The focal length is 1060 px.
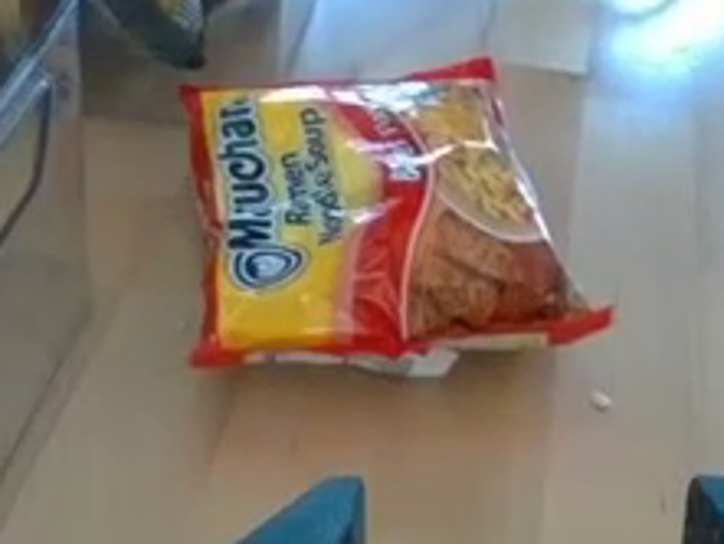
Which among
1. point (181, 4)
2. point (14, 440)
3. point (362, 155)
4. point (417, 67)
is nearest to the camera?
point (14, 440)

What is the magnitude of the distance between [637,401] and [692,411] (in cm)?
1.8

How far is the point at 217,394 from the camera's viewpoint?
32.0cm

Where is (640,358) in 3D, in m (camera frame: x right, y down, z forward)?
(0.091, 0.028, 0.339)

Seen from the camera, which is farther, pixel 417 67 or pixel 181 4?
pixel 417 67

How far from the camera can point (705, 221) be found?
39.2cm

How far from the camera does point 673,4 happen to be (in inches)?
20.17

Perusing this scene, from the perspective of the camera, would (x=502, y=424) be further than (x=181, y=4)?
No

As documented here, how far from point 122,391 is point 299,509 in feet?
0.764

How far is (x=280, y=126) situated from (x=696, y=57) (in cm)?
21.7

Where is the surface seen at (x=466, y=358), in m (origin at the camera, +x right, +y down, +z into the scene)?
(0.034, 0.028, 0.336)

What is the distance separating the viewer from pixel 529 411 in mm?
320

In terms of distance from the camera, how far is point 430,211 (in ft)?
1.069

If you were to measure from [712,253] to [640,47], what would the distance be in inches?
5.47

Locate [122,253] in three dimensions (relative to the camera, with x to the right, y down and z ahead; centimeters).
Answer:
(-8.0, -0.6, 36.4)

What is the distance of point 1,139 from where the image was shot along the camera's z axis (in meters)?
0.241

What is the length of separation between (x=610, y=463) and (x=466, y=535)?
0.169 feet

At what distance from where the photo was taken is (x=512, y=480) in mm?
301

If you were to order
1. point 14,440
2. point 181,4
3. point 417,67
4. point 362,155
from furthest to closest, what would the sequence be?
point 417,67 → point 181,4 → point 362,155 → point 14,440

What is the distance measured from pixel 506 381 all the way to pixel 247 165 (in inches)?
4.33

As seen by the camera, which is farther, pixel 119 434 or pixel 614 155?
pixel 614 155

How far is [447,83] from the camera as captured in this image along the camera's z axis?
1.267ft

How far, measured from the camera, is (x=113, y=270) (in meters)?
0.358
